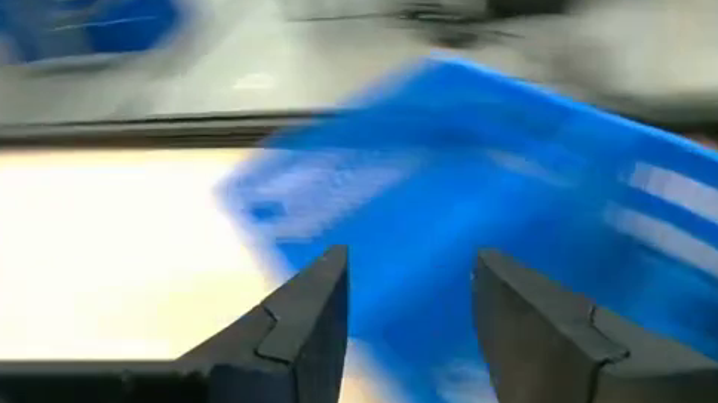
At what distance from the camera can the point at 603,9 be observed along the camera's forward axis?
6.680 ft

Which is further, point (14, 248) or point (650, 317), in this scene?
point (14, 248)

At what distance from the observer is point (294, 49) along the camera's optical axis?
2.38 meters

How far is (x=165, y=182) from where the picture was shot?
0.35 m

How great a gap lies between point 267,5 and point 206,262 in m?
2.94

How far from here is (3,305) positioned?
289 mm

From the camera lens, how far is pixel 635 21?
6.283 feet

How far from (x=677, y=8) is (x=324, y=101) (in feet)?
4.93

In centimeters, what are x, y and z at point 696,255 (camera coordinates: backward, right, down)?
(-19.7, 14.0, 2.2)

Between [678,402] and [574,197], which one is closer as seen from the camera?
[678,402]

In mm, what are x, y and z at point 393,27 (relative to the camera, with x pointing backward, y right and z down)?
(-2326, 172, -857)

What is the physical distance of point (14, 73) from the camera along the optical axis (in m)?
2.92

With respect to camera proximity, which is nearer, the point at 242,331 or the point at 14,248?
the point at 242,331

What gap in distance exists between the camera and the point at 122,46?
2777mm

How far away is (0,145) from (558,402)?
0.53m

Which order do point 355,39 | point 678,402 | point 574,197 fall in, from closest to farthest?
point 678,402
point 574,197
point 355,39

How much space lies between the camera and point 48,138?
0.42 metres

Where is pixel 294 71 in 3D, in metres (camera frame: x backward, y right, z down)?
(-2.219, -0.300, -0.606)

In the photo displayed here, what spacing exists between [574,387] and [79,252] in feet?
1.07

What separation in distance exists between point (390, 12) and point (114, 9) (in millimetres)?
1670

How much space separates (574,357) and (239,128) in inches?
12.68

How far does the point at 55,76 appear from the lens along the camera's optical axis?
9.044 feet

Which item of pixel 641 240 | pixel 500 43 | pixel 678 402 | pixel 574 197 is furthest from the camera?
pixel 500 43
